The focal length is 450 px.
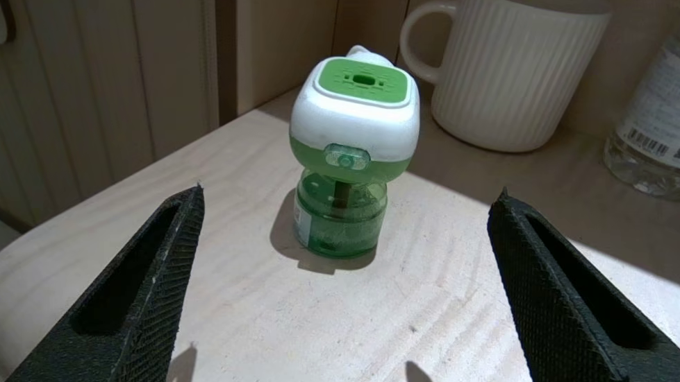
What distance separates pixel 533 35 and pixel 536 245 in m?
0.220

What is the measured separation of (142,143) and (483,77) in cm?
58.2

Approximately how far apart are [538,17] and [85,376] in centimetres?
29.5

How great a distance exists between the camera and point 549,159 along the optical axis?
12.91 inches

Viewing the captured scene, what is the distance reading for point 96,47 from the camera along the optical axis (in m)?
0.660

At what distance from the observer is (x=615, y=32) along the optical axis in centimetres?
34.5

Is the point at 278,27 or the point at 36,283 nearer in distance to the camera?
the point at 36,283

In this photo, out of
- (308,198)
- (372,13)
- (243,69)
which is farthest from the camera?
(372,13)

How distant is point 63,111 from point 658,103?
855mm

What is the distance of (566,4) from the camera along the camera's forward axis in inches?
13.29

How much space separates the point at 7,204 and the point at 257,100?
1.171 metres

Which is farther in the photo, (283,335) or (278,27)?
(278,27)

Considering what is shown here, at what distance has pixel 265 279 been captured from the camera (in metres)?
0.197

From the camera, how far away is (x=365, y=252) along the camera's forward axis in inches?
8.60

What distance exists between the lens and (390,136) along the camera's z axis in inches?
6.57

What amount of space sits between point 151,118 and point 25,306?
0.554 metres

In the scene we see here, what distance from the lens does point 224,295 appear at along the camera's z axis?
186 mm

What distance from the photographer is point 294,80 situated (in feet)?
1.152

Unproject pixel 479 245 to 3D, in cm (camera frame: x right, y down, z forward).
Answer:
(7.3, 2.9, 23.9)

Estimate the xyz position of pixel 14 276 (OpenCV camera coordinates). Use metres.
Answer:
(-0.133, 0.035, 0.174)

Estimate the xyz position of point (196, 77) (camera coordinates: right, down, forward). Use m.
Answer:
(-0.188, -0.148, 0.589)

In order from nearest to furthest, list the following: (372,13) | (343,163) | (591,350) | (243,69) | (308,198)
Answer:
(591,350)
(343,163)
(308,198)
(243,69)
(372,13)

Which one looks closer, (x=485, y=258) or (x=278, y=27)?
(x=485, y=258)
